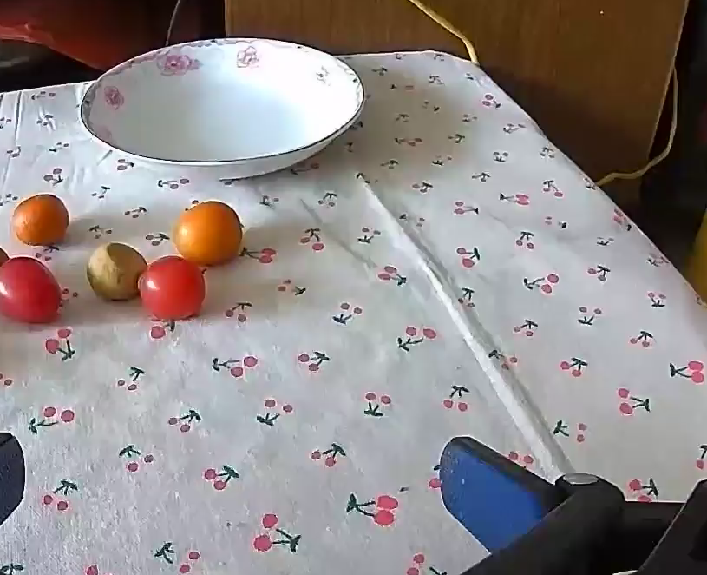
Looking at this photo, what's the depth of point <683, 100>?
Somewhere near 23.5 inches.
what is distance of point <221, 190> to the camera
Maybe 14.3 inches.
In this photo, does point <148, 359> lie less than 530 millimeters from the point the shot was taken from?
yes
